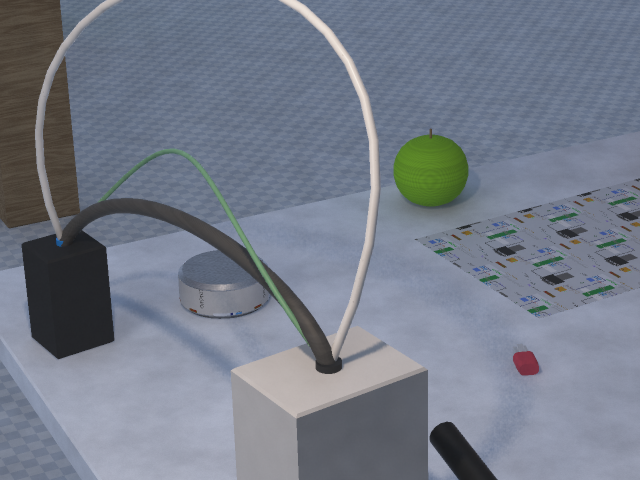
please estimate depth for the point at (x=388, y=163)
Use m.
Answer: Close to 3.56 metres.
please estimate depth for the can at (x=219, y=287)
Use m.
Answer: Close to 1.53 metres.
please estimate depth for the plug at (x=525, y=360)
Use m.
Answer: Close to 1.43 metres.
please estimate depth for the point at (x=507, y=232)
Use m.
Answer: Close to 1.70 metres.
